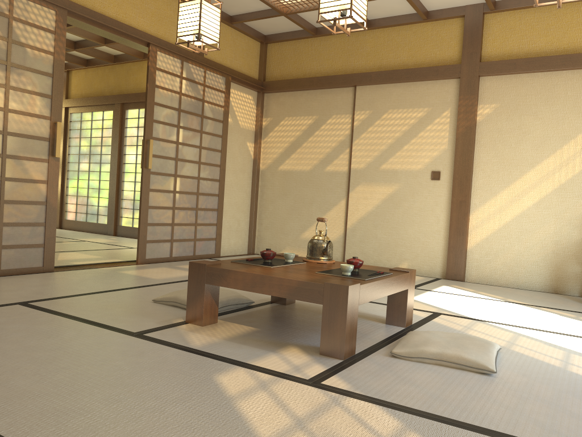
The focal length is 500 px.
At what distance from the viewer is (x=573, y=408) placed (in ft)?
6.32

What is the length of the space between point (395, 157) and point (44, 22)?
3840 mm

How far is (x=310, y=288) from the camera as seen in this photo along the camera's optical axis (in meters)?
2.45

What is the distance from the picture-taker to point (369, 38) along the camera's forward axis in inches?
242

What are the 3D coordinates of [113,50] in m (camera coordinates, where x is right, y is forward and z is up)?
(-2.89, 8.21, 2.74)

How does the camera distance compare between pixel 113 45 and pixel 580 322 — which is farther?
pixel 113 45

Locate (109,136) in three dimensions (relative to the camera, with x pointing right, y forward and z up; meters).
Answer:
(-3.10, 8.64, 1.40)

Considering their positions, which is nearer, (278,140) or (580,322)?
(580,322)

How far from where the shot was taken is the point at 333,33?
3.20m

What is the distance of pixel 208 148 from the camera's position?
6006 millimetres

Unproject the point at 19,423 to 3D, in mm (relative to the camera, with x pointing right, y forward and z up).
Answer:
(-816, 1515, -616)

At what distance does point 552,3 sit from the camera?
8.38ft

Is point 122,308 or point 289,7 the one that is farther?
point 289,7

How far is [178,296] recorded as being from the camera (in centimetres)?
327

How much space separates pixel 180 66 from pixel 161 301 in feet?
10.3

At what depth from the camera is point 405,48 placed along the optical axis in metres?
5.90

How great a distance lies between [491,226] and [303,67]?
10.3 feet

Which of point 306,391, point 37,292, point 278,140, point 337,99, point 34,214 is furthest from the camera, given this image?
point 278,140

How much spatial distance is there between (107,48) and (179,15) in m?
5.16

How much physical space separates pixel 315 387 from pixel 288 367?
0.78ft

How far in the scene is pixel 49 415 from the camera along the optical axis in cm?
159

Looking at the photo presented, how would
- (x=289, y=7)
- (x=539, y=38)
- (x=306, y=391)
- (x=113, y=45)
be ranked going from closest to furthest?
(x=306, y=391) → (x=539, y=38) → (x=289, y=7) → (x=113, y=45)

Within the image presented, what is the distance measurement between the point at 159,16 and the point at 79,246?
9.98 ft
